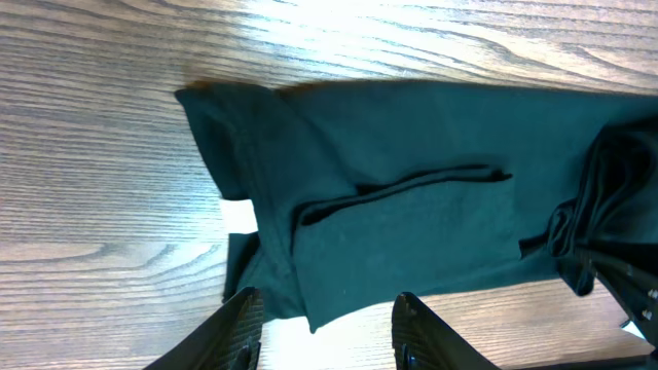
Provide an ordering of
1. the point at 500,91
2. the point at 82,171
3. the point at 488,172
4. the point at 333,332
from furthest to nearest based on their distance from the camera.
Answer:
the point at 333,332, the point at 488,172, the point at 500,91, the point at 82,171

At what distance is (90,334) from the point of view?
25.6 cm

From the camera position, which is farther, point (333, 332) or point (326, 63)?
point (333, 332)

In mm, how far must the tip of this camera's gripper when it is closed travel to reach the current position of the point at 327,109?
129

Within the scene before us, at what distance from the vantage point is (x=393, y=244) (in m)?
0.25

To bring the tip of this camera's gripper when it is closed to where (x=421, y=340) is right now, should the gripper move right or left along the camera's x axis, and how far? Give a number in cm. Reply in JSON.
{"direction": "right", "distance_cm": 2.0}

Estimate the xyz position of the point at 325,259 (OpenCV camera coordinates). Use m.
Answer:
(-0.003, 0.054, 0.245)

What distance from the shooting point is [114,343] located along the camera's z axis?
0.869 feet

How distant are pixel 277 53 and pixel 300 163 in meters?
0.07

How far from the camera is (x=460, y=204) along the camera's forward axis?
0.806 feet

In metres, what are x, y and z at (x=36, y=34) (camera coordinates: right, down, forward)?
(-0.138, -0.071, 0.156)

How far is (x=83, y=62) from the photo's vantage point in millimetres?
165

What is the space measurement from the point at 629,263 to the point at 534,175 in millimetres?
88

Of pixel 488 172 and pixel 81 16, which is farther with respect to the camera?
pixel 488 172

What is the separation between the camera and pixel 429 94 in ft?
0.68

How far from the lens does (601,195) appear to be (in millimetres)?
260

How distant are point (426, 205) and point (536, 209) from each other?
10.5 centimetres

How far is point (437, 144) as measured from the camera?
0.725 ft

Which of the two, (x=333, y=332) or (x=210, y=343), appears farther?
(x=333, y=332)

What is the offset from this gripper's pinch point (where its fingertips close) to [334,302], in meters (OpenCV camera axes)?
(0.005, 0.062, 0.178)

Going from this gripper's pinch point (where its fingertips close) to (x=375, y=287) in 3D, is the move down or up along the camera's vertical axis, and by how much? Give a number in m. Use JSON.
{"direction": "down", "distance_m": 0.049}

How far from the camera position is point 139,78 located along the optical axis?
0.17m

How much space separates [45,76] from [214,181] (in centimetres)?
9.8

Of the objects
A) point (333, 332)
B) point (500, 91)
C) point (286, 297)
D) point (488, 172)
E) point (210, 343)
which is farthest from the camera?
point (333, 332)

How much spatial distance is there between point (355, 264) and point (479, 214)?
10.2 cm

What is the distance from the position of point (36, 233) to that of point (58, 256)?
2.0 centimetres

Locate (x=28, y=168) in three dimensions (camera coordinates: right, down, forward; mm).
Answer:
(-169, -10, 185)
